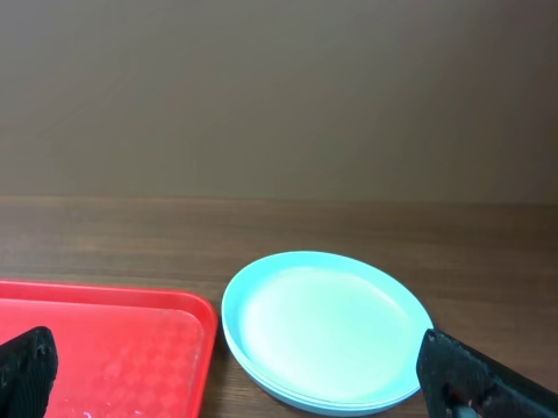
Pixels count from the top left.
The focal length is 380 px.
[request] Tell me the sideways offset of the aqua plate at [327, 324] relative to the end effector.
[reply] Estimate: 3.3 in to the right.
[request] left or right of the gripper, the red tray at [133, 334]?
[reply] Left for the red tray.
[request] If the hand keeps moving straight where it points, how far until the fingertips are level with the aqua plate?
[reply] The aqua plate: 8.2 in.
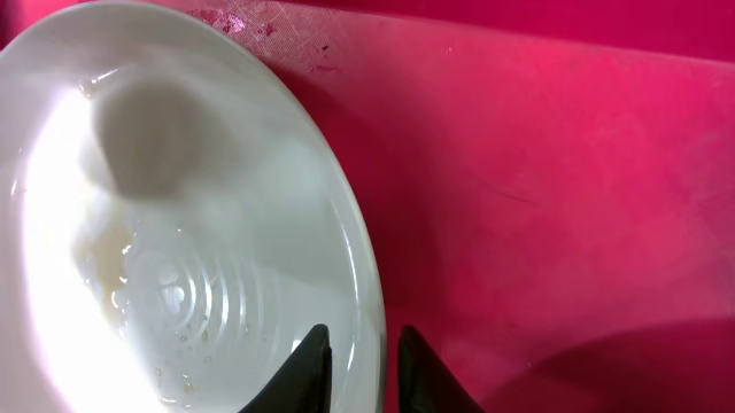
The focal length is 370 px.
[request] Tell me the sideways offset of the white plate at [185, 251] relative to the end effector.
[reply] Estimate: 2.5 in to the left.
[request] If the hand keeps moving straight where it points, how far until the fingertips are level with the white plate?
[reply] The white plate: 1.6 in.
